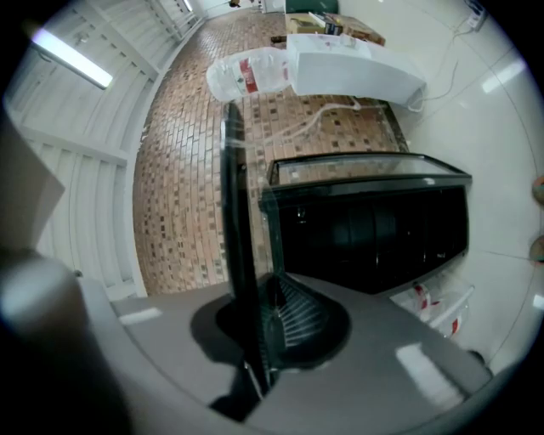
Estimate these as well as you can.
Pixel (175, 274) — depth in centimetres? Use a full sentence.
Answer:
In this image, the depth of pixel (175, 274) is roughly 78.0 centimetres.
the depth at pixel (174, 287) in centimetres? Use a full sentence.
Answer:
The camera sees pixel (174, 287) at a depth of 78.2 centimetres.
For this image, is pixel (296, 110) less than 120 centimetres away from the camera?
Answer:
Yes
Say the depth of pixel (204, 213). Give it in centimetres. Use a full sentence.
Answer:
From where the picture was taken, pixel (204, 213) is about 75.4 centimetres away.
Depth to pixel (182, 205), please. Give it in centimetres. Use a full sentence.
Answer:
Looking through the camera, pixel (182, 205) is about 77.4 centimetres away.
What's the distance to pixel (380, 146) from the camera position in centimetres? Use a full sentence.
Answer:
From the lens, pixel (380, 146) is about 61.6 centimetres away.
